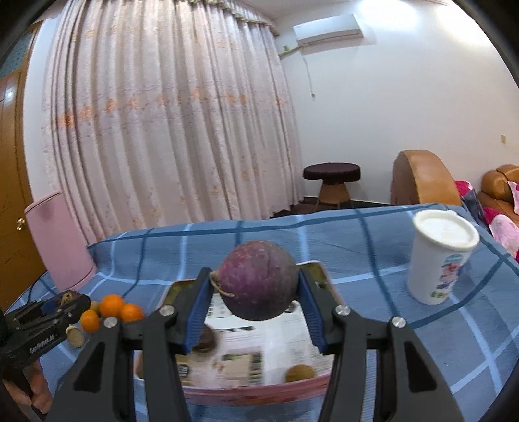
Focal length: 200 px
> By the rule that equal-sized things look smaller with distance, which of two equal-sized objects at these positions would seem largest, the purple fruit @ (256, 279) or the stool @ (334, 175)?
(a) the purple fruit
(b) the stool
a
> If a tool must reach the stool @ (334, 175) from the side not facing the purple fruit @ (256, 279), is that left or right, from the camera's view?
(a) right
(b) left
a
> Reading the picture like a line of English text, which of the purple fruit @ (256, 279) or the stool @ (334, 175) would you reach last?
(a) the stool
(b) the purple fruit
a
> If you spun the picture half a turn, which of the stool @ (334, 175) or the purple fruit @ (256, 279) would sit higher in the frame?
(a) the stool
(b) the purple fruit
b
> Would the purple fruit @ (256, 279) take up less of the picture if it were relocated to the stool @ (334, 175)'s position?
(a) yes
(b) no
a
